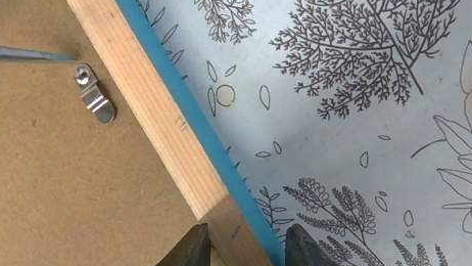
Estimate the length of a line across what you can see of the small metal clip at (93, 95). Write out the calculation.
Actual size ≈ 2.2 cm
Edges: (76, 67), (109, 121)
Size in the image = √((109 − 76)² + (121 − 67)²) = 63 px
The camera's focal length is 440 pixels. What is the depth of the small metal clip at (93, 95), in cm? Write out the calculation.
Depth = focal length × actual size ÷ size in the image = 440 × 2.2 ÷ 63 = 15.4 cm
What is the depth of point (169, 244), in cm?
16.0
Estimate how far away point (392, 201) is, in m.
0.150
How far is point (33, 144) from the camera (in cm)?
16.2
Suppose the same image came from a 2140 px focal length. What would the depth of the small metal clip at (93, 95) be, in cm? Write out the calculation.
Depth = focal length × actual size ÷ size in the image = 2140 × 2.2 ÷ 63 = 74.7 cm
